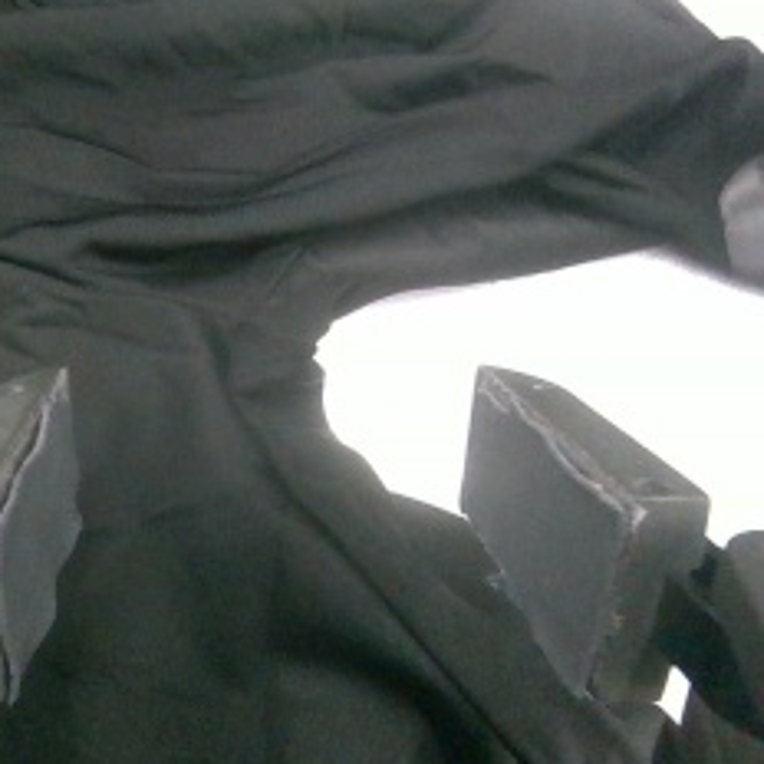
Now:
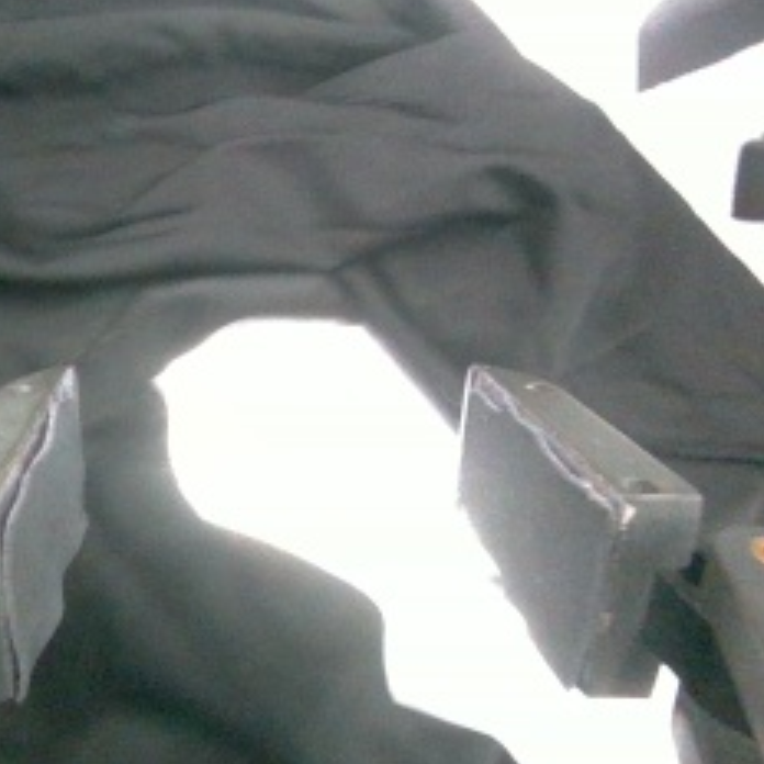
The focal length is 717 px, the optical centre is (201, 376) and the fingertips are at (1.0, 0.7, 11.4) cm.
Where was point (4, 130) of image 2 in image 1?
[150, 99]
